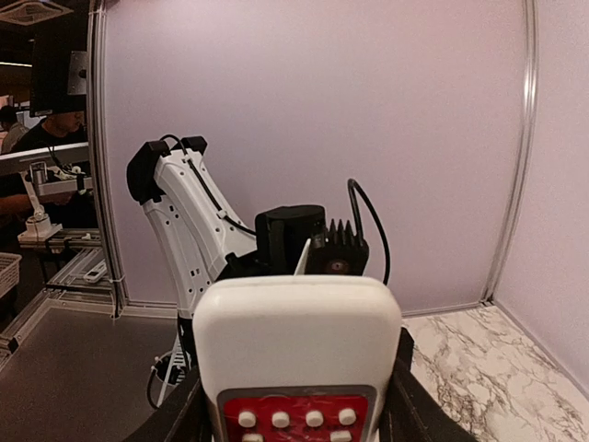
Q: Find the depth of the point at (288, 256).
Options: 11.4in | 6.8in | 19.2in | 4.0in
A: 11.4in
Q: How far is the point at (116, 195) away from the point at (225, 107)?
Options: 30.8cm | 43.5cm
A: 30.8cm
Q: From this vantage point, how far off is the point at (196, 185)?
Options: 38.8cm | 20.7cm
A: 38.8cm
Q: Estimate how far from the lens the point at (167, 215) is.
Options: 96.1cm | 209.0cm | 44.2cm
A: 44.2cm
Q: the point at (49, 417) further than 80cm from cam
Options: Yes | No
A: No
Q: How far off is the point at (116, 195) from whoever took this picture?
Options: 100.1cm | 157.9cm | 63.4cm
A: 63.4cm
